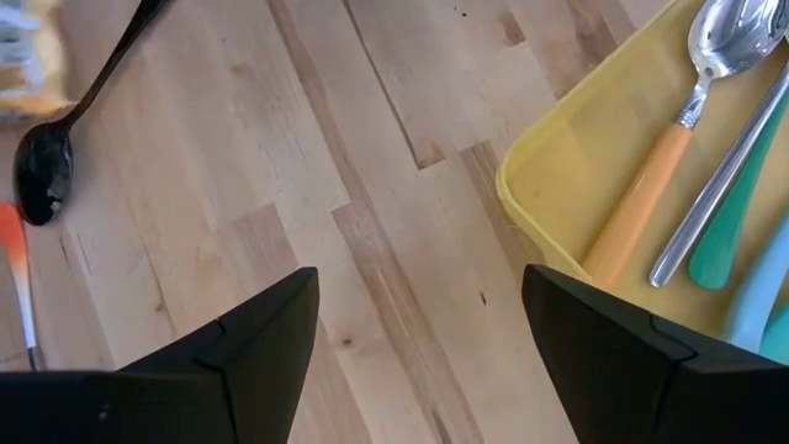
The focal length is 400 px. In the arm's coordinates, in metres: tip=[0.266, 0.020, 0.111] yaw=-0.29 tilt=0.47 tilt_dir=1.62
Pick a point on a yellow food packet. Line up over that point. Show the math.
Yellow food packet: at (31, 47)
Spot straight below the gripper: (447, 269)
Gap right in the image ≈ -0.243 m
Gap up in the image ≈ 0.130 m
Image right, in the arm's axes = (cos(yaw), sin(yaw)) = (cos(-0.29), sin(-0.29)) = (0.958, -0.286)
Image up, in the arm's axes = (-sin(yaw), cos(yaw)) = (0.286, 0.958)
Move = gap right * image right + gap up * image up = -0.243 * (0.958, -0.286) + 0.130 * (0.286, 0.958) = (-0.196, 0.194) m
Target = tip + move = (0.266, 0.020) + (-0.196, 0.194) = (0.070, 0.214) m
Distance to move = sqrt((-0.196)^2 + 0.194^2) = 0.276 m
Lined up before moving (within 0.02 m)? 0.276 >= 0.02, so no
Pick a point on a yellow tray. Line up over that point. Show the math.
Yellow tray: at (573, 159)
Spot straight below the gripper: (447, 269)
Gap right in the image ≈ 0.071 m
Gap up in the image ≈ 0.062 m
Image right, in the arm's axes = (cos(yaw), sin(yaw)) = (cos(-0.29), sin(-0.29)) = (0.958, -0.286)
Image up, in the arm's axes = (-sin(yaw), cos(yaw)) = (0.286, 0.958)
Move = gap right * image right + gap up * image up = 0.071 * (0.958, -0.286) + 0.062 * (0.286, 0.958) = (0.086, 0.039) m
Target = tip + move = (0.266, 0.020) + (0.086, 0.039) = (0.352, 0.059) m
Distance to move = sqrt(0.086^2 + 0.039^2) = 0.094 m
Lined up before moving (within 0.02 m)? 0.094 >= 0.02, so no
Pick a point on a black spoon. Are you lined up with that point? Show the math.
Black spoon: at (42, 159)
Spot straight below the gripper: (447, 269)
Gap right in the image ≈ -0.248 m
Gap up in the image ≈ 0.066 m
Image right, in the arm's axes = (cos(yaw), sin(yaw)) = (cos(-0.29), sin(-0.29)) = (0.958, -0.286)
Image up, in the arm's axes = (-sin(yaw), cos(yaw)) = (0.286, 0.958)
Move = gap right * image right + gap up * image up = -0.248 * (0.958, -0.286) + 0.066 * (0.286, 0.958) = (-0.219, 0.134) m
Target = tip + move = (0.266, 0.020) + (-0.219, 0.134) = (0.047, 0.154) m
Distance to move = sqrt((-0.219)^2 + 0.134^2) = 0.257 m
Lined up (within 0.02 m)? 0.257 >= 0.02, so no
